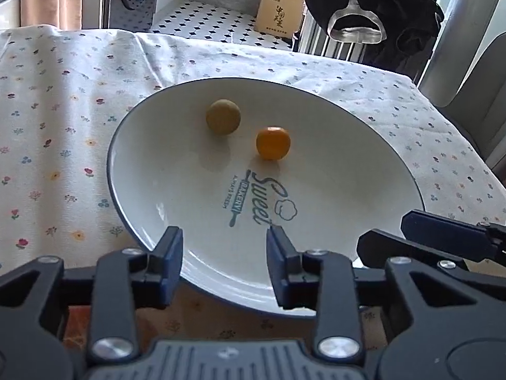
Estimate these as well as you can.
From this photo, how wide is the brown fruit? A rough figure will do. Write numbers in words. Three centimetres
the kumquat, width
A rough figure will do. Write numbers in words. Three centimetres
I'm trying to tell which is farther from the camera, the kumquat or the plate. The kumquat
Looking at this photo, what's the depth of the brown fruit? A rough figure will do. Write numbers in words. Twenty-nine centimetres
